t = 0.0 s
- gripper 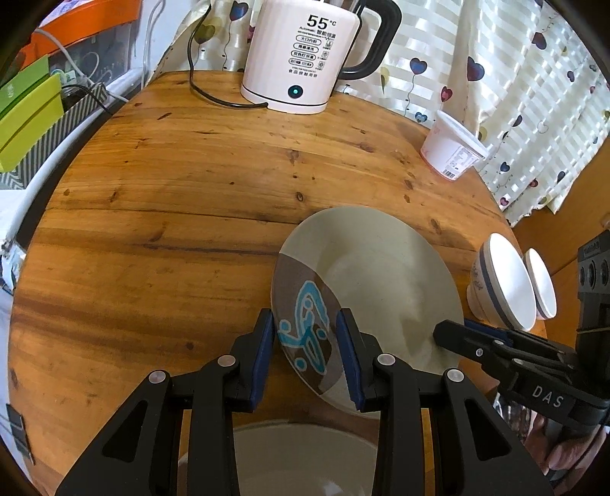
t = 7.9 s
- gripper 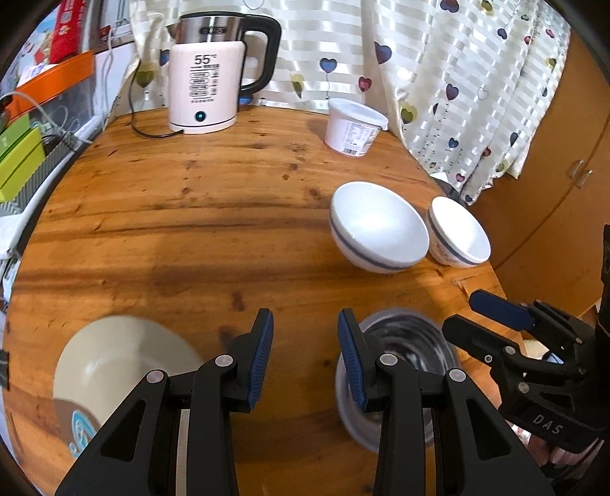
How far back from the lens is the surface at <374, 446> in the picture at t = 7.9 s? 117 millimetres
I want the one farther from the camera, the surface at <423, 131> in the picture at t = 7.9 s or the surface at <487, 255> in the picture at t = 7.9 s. The surface at <423, 131> in the picture at t = 7.9 s
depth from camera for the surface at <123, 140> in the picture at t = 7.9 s 312 millimetres
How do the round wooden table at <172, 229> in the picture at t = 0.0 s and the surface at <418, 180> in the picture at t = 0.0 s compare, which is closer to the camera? The round wooden table at <172, 229> in the picture at t = 0.0 s
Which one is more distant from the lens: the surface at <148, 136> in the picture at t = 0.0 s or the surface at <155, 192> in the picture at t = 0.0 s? The surface at <148, 136> in the picture at t = 0.0 s
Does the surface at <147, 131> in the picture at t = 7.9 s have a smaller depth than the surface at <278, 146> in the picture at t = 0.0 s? No
